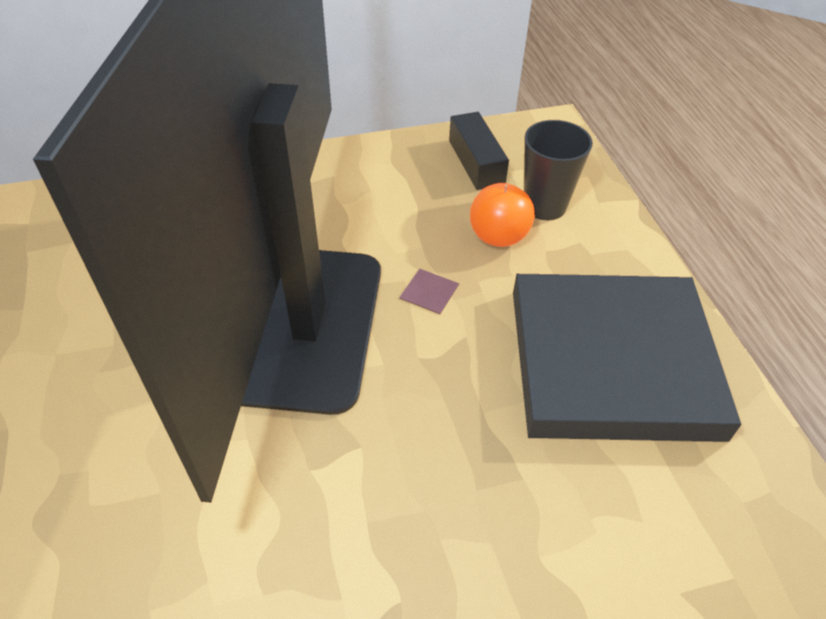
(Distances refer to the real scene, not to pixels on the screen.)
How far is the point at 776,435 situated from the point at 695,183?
1363 millimetres

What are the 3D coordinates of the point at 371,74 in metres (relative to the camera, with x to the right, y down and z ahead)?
(-0.070, -0.395, 1.180)

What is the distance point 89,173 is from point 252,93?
0.820ft

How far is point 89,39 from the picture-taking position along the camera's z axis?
1.021 metres

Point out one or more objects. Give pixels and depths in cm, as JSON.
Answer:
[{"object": "monitor", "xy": [214, 218], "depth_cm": 47.8}, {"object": "block", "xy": [477, 150], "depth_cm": 90.5}]

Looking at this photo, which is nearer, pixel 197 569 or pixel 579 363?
pixel 197 569

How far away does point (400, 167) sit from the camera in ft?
3.111

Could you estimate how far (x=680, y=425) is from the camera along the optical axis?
0.658 m

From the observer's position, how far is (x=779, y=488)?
65.1 cm

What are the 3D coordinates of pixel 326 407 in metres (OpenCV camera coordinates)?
(-0.085, 0.096, 0.688)

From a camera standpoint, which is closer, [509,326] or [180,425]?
[180,425]

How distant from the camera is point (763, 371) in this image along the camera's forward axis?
1.497 metres

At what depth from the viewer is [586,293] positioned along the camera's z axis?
0.758 meters

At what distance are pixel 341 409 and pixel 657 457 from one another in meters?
0.307

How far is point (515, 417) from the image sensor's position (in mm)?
695

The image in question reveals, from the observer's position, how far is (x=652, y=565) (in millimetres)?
602

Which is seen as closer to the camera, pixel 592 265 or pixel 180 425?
pixel 180 425

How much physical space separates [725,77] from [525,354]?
194.3 centimetres
